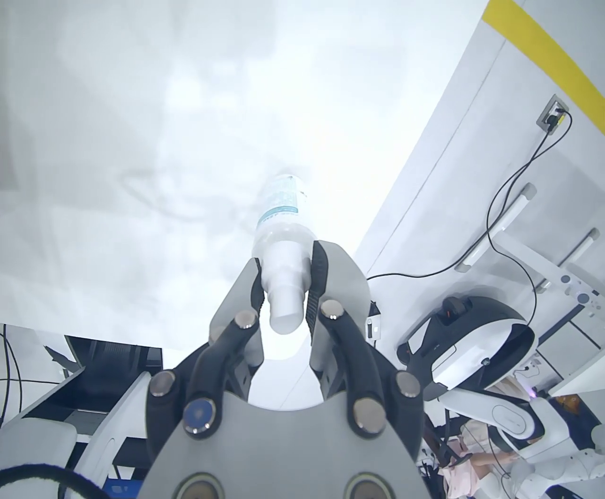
**Tell me the distance between the camera and point (222, 31). Measure in inches. Return JSON.**
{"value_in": 5.9}

**Tell me the distance between the camera and point (440, 454). Measure in inches. Return JSON.**
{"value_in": 48.9}

**Tell me the distance between the camera and point (531, 275). Measure in inches. Return JSON.**
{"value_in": 51.2}

**Tell me the distance between the camera and point (223, 326). Measure in inches. Return JSON.**
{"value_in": 3.3}

**Tell me the distance between the camera and point (516, 215). Measure in inches. Return JSON.**
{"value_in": 42.2}

**Tell me the distance between the camera and point (363, 114). Measure in inches. Return JSON.**
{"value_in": 7.5}

**How far is point (541, 262) from me, looking through this camera? Measure in inches. Return JSON.**
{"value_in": 35.4}

**Say how far point (223, 326) is from point (363, 114). Measure in inches. Return JSON.**
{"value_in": 7.8}

